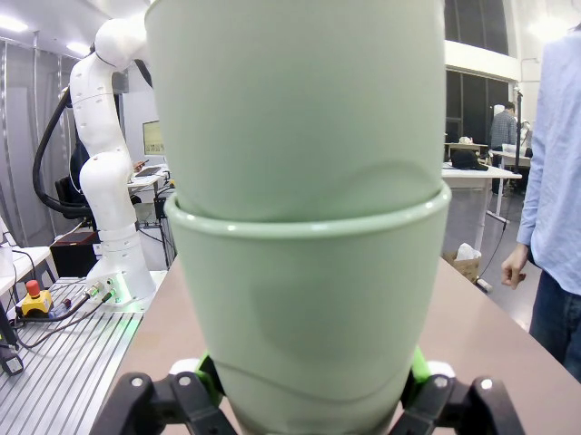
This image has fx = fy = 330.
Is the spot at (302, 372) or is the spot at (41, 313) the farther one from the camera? the spot at (41, 313)
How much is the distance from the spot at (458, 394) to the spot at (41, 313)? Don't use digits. ninety-six centimetres
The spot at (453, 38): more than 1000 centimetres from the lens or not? no
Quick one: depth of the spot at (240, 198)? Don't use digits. six centimetres
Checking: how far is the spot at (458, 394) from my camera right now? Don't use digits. eight centimetres
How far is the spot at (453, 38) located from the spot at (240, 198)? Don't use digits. six hundred seventy-one centimetres
